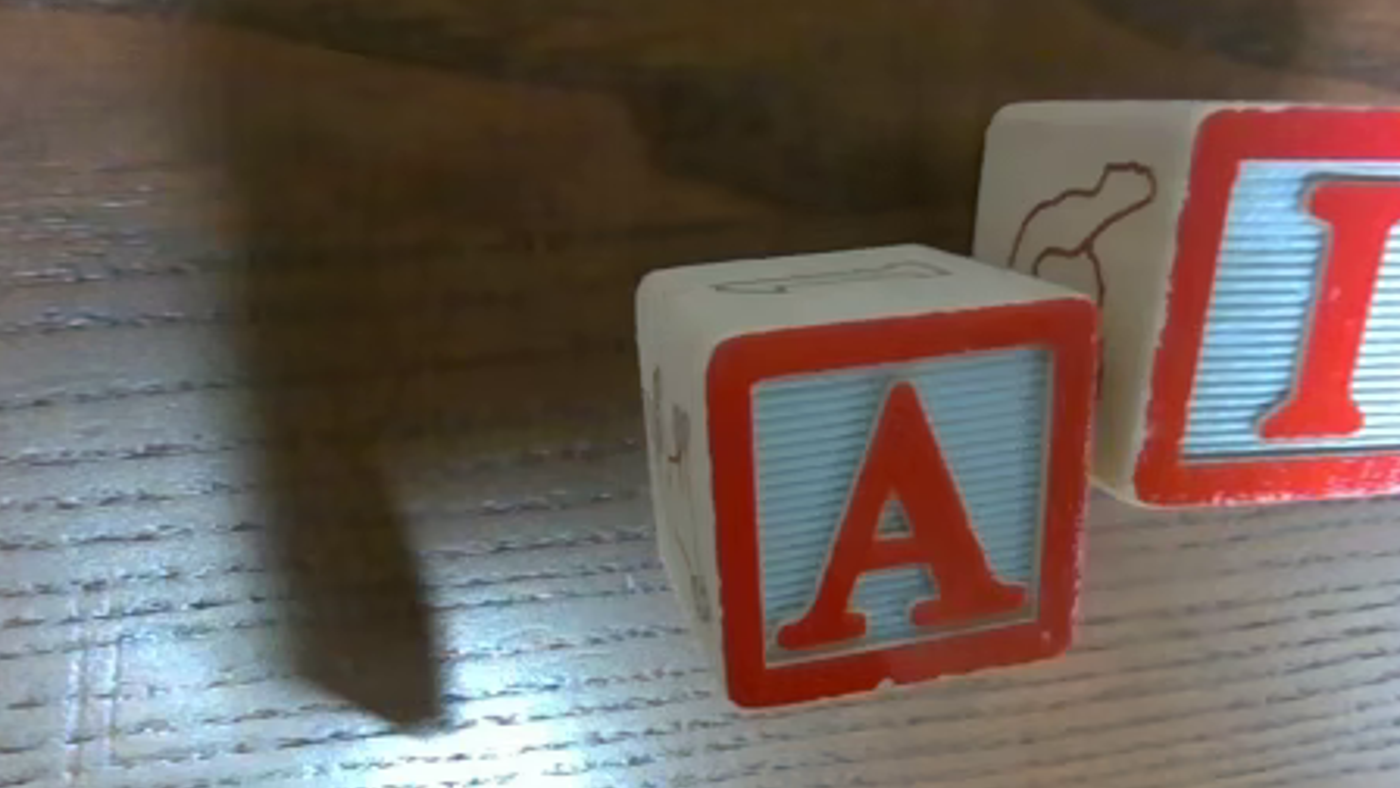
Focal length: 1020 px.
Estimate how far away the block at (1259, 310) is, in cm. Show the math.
True size ≈ 3.0 cm
Edges: (1259, 107), (1259, 501)
Apparent size = 501 − 107 = 394 px
Distance from the camera = focal length × true size / apparent size = 1020 × 3.0 / 394 = 7.8 cm
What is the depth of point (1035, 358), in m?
0.07
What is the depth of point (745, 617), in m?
0.07
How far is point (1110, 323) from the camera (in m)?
0.08
